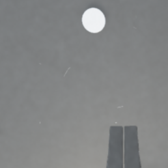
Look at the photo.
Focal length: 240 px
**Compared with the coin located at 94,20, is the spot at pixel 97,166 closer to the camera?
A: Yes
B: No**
B

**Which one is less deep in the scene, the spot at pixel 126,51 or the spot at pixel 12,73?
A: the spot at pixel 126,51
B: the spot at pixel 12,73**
A

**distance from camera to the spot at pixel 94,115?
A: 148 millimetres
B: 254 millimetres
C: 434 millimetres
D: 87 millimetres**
B

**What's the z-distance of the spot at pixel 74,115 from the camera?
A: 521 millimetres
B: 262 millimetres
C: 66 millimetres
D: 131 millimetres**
B

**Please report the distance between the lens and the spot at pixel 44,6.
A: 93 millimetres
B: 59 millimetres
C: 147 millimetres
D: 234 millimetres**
D

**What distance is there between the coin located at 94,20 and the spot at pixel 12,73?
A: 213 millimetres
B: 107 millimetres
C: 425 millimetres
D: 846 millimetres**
B

